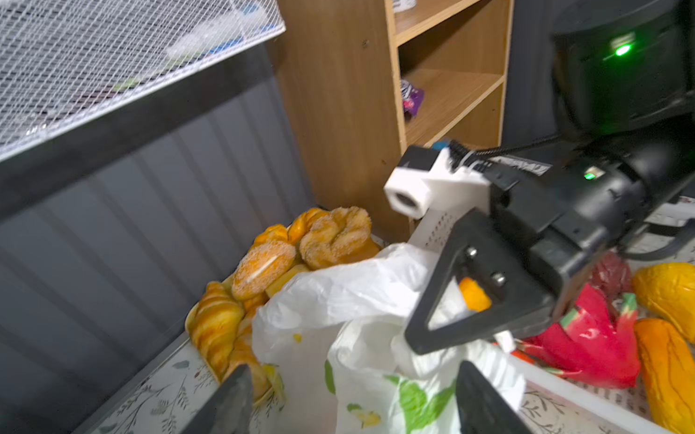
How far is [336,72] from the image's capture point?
1.375 ft

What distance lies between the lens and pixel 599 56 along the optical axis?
0.15 m

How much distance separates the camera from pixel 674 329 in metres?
0.35

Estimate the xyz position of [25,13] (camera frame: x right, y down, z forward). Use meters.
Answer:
(-0.256, -0.152, 0.246)

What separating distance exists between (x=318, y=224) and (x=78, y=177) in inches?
12.60

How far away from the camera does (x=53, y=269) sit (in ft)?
1.33

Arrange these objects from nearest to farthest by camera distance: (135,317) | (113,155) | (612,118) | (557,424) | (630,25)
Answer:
(630,25) → (612,118) → (557,424) → (113,155) → (135,317)

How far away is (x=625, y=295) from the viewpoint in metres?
0.30

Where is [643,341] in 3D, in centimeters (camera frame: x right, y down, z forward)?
(31.3, 12.2, 33.3)

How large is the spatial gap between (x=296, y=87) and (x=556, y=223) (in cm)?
44.8

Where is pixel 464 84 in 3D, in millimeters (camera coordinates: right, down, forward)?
(218, -232, 574)

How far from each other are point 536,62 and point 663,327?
1.474 ft

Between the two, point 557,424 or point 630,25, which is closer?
point 630,25

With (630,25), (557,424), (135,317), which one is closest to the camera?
(630,25)

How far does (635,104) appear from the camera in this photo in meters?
0.16

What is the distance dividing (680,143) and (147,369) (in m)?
0.67

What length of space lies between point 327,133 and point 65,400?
52.7 centimetres

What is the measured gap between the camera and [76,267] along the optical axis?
0.42 meters

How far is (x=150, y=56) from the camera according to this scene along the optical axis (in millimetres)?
311

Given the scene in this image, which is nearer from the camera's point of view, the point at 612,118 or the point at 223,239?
the point at 612,118

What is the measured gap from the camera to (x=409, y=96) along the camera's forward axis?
516mm

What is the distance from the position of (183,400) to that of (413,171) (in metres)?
0.45

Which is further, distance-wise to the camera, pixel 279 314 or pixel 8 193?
pixel 8 193
